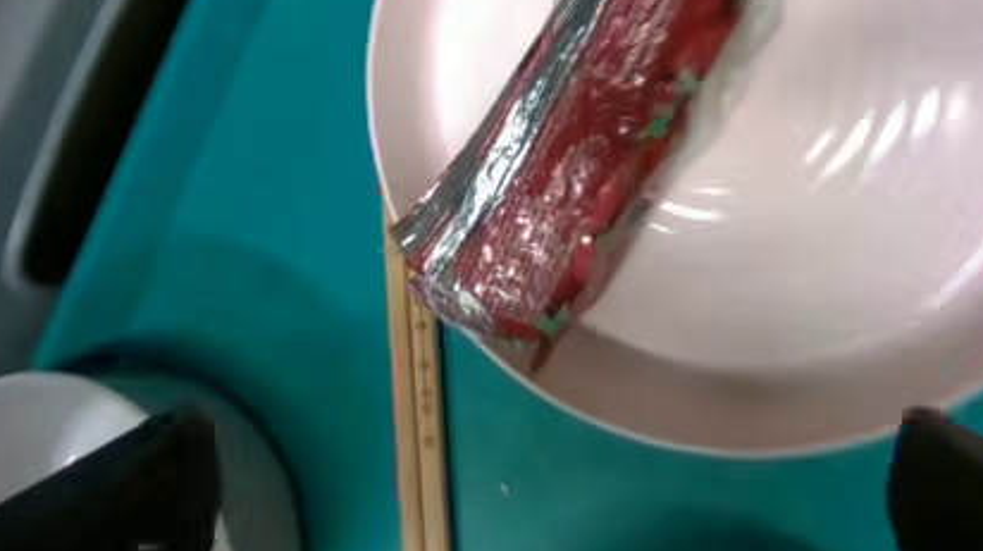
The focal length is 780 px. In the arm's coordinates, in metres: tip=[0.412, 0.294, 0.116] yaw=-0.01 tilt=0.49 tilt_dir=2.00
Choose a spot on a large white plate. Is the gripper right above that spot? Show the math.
Large white plate: pixel (874, 249)
Going straight down, the gripper lands at: (647, 299)
Error right in the picture: about 0.056 m
Error up in the picture: about 0.016 m
Picture right, in the arm's axes = (cos(yaw), sin(yaw)) = (cos(-0.01), sin(-0.01)) = (1.000, -0.010)
Picture up, in the arm's axes = (-sin(yaw), cos(yaw)) = (0.010, 1.000)
Move = error right * picture right + error up * picture up = 0.056 * (1.000, -0.010) + 0.016 * (0.010, 1.000) = (0.056, 0.015) m
Goal = tip + move = (0.412, 0.294) + (0.056, 0.015) = (0.468, 0.309) m
Length of the move = sqrt(0.056^2 + 0.015^2) = 0.058 m
Lined up (within 0.02 m)? 0.058 >= 0.02, so no
